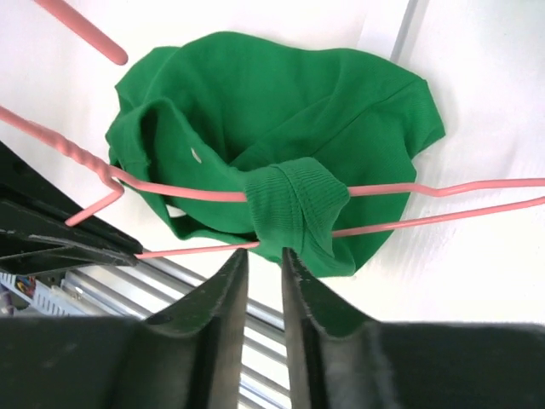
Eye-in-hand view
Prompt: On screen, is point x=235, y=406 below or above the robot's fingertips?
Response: In the shot, point x=235, y=406 is below the robot's fingertips.

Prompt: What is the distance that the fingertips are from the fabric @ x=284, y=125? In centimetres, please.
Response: I estimate 15.5 cm.

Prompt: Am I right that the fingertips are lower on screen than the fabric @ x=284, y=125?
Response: Yes.

